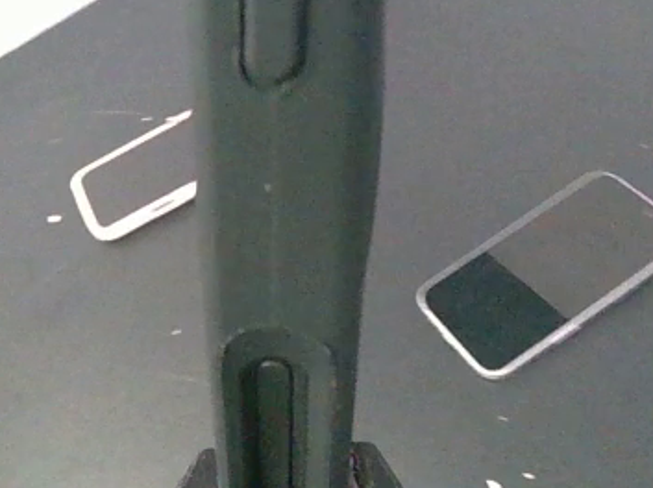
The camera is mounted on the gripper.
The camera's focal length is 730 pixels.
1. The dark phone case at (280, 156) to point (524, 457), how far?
Taking depth into account, the dark phone case at (280, 156) and point (524, 457) are 360 mm apart.
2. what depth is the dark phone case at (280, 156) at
The range from the camera to the dark phone case at (280, 156) is 51 mm.
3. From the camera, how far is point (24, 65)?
Looking through the camera, point (24, 65) is about 672 mm away.
